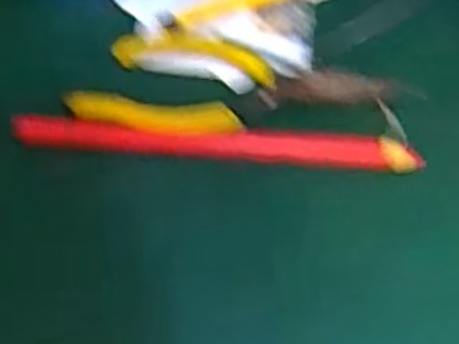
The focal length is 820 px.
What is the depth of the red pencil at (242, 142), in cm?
33.6
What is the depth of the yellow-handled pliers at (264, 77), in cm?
34.8
